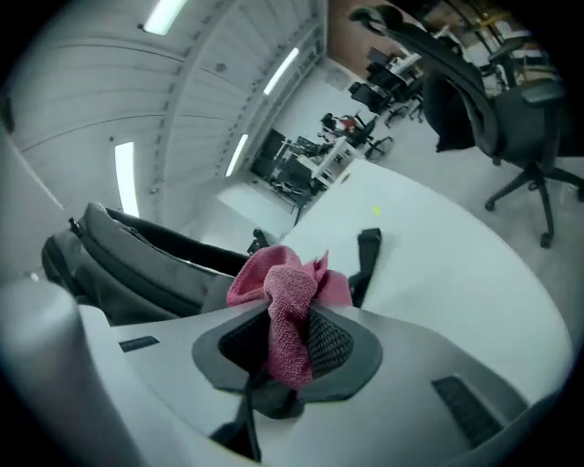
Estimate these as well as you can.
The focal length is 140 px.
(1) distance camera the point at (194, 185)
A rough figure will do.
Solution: around 3.0 meters
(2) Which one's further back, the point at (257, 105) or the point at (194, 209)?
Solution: the point at (194, 209)
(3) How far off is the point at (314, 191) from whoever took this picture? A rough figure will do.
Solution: around 3.1 meters
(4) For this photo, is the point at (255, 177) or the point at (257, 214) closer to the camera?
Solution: the point at (257, 214)
